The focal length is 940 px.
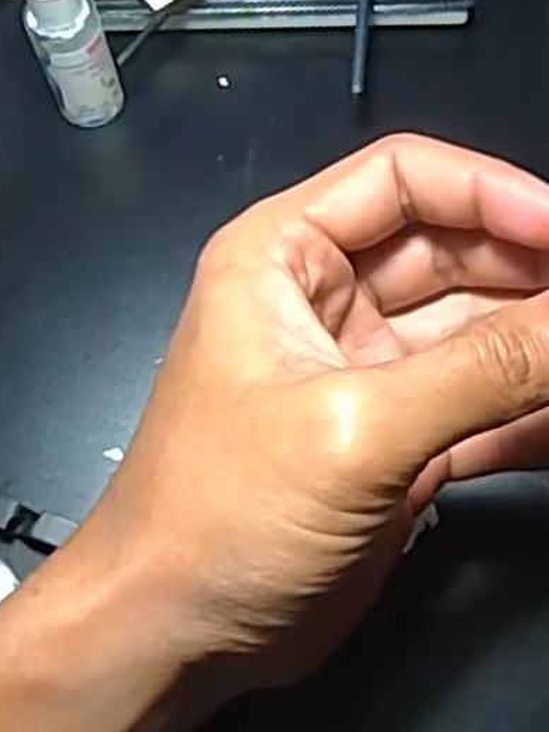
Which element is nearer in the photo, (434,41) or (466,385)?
(466,385)

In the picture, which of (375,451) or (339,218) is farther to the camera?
(339,218)

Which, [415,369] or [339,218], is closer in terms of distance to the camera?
[415,369]

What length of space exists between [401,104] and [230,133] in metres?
0.063

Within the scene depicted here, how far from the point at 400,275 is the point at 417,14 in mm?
149

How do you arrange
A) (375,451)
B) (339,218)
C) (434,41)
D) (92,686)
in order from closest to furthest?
(375,451)
(92,686)
(339,218)
(434,41)

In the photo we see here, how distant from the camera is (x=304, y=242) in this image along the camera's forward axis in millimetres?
209

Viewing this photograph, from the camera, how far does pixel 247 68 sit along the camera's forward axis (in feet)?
1.121

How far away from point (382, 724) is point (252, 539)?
4.55 inches

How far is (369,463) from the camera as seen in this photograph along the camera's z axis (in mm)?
164

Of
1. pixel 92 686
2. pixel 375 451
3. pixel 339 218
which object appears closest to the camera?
pixel 375 451

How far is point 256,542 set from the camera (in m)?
0.173

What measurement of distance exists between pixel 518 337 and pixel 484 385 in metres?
0.013

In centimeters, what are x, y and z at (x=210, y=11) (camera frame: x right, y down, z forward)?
(-2.3, -12.9, 33.9)

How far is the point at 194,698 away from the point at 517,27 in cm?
26.6

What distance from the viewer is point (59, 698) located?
0.610ft

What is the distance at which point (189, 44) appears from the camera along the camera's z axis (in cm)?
34.7

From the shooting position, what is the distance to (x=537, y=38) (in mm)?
339

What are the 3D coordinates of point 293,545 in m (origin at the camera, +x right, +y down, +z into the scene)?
(0.004, 0.032, 0.171)

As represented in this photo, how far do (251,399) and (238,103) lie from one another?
0.625ft

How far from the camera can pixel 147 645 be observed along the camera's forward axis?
0.185 meters

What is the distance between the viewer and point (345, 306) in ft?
0.727

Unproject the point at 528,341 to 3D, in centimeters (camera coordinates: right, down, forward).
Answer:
(4.9, -0.5, 17.9)
